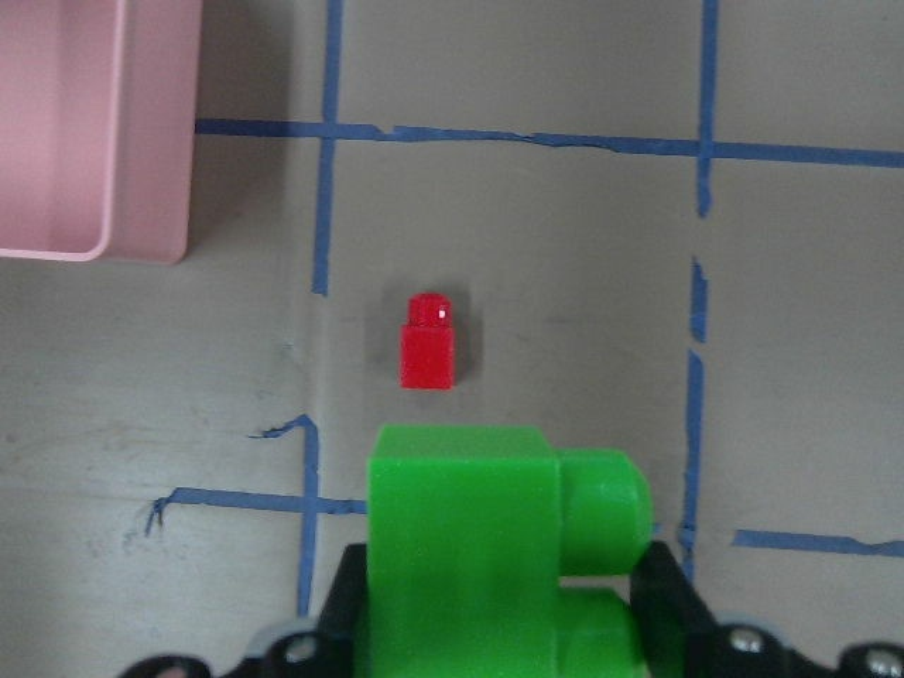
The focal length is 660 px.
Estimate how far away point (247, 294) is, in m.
0.423
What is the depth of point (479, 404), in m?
0.410
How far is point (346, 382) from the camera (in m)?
0.417
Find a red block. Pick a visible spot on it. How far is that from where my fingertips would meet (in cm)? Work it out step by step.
Where the fingertips would meet: pixel (503, 575), depth ≈ 16.0 cm
Red block: pixel (428, 335), depth ≈ 39.8 cm
Forward = object depth − fingertip depth = 39.8 − 16.0 = 23.8 cm
Right of the fingertips ≈ -2.8 cm
Down from the fingertips ≈ -6.0 cm
Distance = √(forward² + right² + down²) = √(23.8² + (-2.8)² + (-6.0)²) = 24.7 cm
